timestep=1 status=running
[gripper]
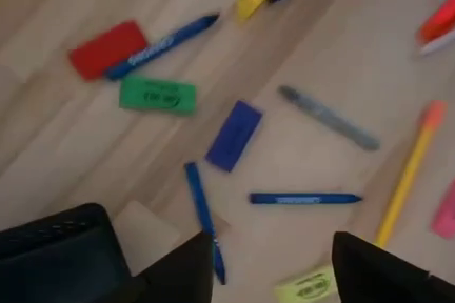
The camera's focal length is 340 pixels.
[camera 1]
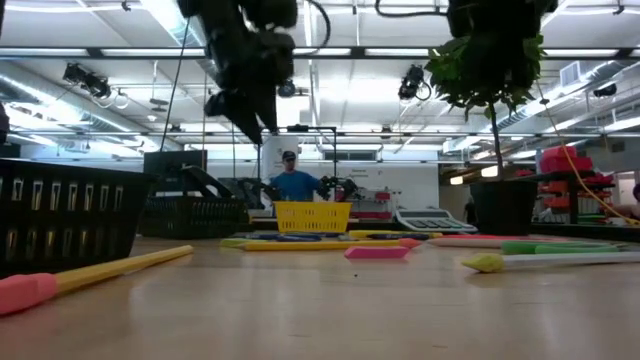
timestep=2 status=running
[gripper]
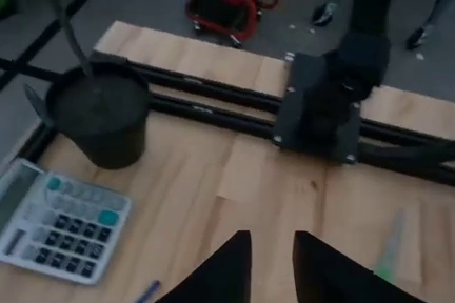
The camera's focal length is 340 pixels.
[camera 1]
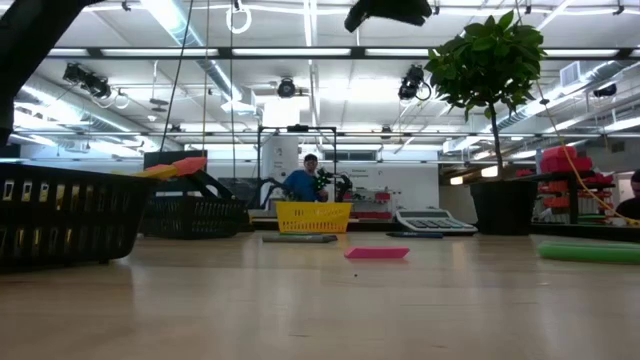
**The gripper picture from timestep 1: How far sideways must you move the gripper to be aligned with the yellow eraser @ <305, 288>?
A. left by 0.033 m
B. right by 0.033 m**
B

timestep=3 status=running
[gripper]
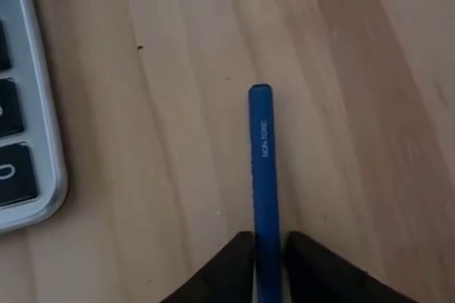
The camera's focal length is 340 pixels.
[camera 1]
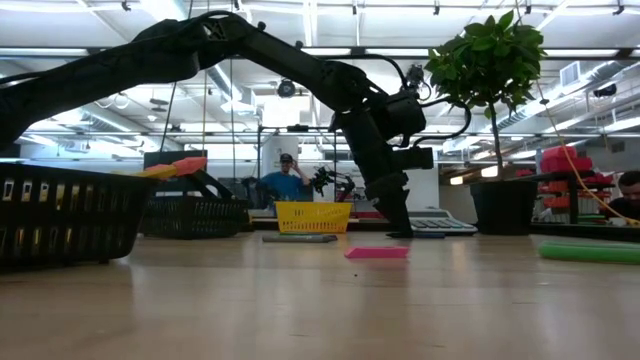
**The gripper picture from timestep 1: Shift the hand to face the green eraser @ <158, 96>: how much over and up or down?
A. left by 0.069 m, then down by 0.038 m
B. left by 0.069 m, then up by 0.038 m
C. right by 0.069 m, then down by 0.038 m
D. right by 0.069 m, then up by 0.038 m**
B

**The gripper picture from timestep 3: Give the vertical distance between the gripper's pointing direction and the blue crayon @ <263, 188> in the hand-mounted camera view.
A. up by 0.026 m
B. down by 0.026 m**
A

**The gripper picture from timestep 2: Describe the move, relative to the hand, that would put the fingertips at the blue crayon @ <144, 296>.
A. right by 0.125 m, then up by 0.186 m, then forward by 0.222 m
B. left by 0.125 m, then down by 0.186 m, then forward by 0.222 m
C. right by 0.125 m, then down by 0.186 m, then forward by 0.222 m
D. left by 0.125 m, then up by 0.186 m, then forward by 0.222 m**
B

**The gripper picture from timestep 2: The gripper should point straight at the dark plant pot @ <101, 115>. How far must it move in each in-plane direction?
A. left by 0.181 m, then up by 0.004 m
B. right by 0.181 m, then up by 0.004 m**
A

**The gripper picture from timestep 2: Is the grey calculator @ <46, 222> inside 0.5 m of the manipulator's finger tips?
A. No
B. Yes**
B

